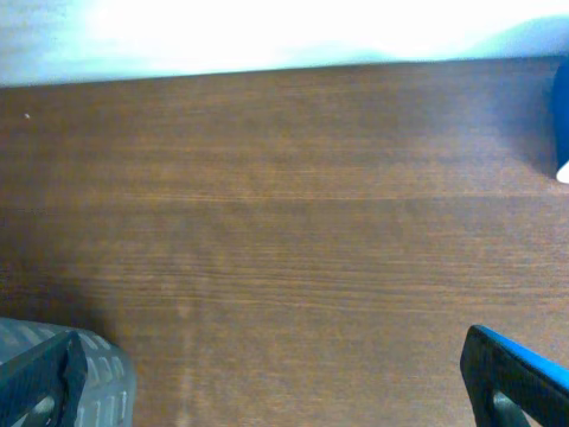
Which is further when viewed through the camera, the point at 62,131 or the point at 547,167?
the point at 62,131

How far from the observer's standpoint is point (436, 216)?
36.2 centimetres

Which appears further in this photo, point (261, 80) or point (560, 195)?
point (261, 80)

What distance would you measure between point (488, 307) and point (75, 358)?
337 millimetres

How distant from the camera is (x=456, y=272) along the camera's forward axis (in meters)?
0.346

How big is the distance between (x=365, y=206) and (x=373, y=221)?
0.62 inches

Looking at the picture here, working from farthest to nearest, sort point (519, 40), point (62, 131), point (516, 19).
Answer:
point (62, 131)
point (519, 40)
point (516, 19)

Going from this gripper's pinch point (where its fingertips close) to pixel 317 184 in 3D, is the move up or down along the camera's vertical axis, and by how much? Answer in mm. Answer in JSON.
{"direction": "up", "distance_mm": 63}

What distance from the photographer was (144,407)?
1.112 feet

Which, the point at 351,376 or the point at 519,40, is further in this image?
the point at 519,40

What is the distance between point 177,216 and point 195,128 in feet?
0.323

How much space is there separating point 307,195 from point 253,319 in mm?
129

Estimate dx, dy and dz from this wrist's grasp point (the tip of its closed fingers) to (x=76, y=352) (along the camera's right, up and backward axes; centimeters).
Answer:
(-4.8, 0.0, 0.2)

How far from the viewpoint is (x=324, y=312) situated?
0.347m

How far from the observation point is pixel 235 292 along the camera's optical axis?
36.0cm

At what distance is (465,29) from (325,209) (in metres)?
0.213

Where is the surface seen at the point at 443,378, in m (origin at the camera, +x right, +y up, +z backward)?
(0.134, -0.139, -0.323)

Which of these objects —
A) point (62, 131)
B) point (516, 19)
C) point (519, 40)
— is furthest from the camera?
point (62, 131)

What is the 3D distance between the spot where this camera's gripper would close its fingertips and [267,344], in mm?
263

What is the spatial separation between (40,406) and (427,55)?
0.426 m

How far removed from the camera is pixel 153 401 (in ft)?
1.115

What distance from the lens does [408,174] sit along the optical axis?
0.375 metres

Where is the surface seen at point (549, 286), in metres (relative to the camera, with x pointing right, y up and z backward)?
(0.230, -0.063, -0.336)

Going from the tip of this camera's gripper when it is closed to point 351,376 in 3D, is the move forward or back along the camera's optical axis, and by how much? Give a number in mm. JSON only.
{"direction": "forward", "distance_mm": 235}

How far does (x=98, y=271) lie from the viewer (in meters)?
0.378

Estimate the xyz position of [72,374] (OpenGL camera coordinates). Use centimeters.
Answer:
(-5.1, -3.9, -9.0)

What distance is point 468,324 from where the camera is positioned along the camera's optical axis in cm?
33.3
